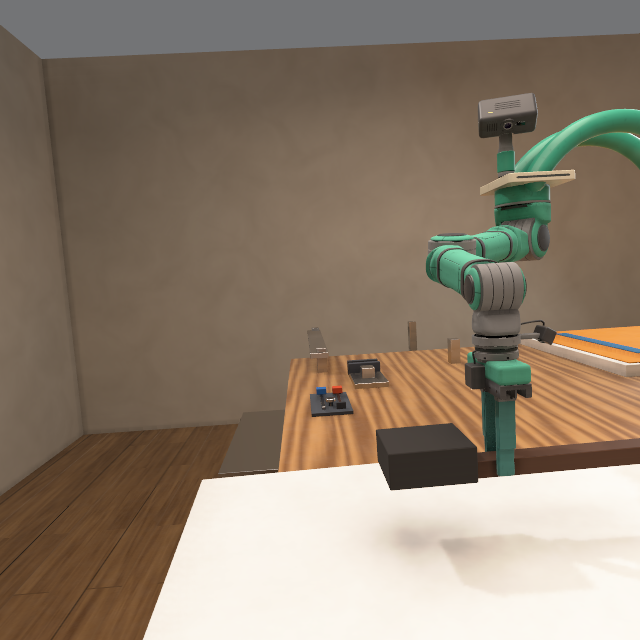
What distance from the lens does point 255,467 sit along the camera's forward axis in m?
1.818

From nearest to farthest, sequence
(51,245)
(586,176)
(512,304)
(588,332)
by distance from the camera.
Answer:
1. (512,304)
2. (588,332)
3. (51,245)
4. (586,176)

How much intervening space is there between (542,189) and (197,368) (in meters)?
3.055

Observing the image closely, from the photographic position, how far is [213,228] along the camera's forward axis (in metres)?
3.701

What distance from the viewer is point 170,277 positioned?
12.213ft

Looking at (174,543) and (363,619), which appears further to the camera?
(174,543)

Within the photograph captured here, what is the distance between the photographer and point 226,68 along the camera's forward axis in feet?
11.786

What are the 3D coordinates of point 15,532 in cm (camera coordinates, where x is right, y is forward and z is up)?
(-150.1, 232.5, -104.7)

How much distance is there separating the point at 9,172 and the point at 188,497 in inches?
92.81

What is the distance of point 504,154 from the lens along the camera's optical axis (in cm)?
134.8

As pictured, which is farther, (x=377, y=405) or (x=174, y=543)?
(x=174, y=543)

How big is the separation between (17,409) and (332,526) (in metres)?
2.906

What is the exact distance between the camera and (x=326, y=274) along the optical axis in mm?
3772

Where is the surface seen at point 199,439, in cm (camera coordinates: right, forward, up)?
(-90.2, 352.8, -89.4)

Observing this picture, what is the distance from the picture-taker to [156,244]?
3694 millimetres

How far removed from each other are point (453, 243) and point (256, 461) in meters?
1.244

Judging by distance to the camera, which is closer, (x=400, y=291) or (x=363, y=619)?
(x=363, y=619)

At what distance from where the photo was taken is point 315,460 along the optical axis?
1111 mm

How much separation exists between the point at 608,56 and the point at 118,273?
165.69 inches

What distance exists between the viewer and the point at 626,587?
24.09 inches

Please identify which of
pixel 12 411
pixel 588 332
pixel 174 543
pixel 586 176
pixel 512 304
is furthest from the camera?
pixel 586 176

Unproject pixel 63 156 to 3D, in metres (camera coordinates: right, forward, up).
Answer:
(-1.960, 3.603, 1.249)

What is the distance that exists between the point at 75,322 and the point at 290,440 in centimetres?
310.0
